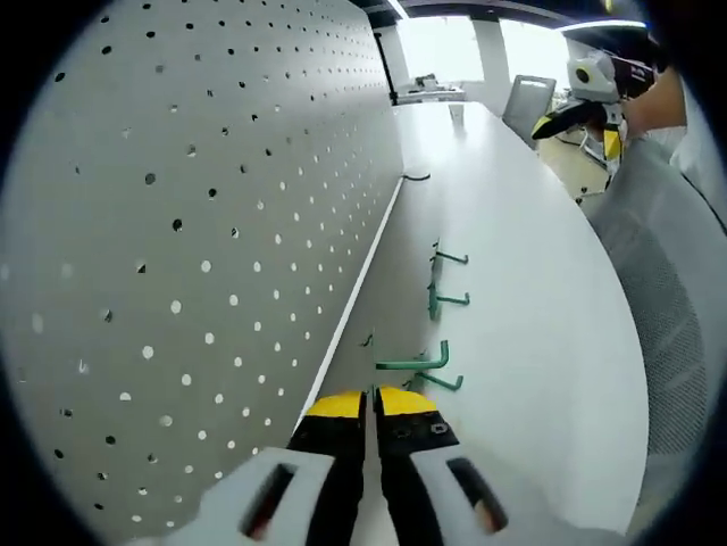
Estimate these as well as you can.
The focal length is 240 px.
The z-distance from the camera to the pegboard at pixel (193, 228) is 3.5 in.
The distance from pixel (476, 437) to the pegboard at pixel (193, 228) is 9.0 in.
Between the dark hook at pixel (417, 176) and the white table at pixel (534, 319), the object deeper in the scene is the dark hook.
Pixel (414, 241) has a depth from the camera of 12.5 in.
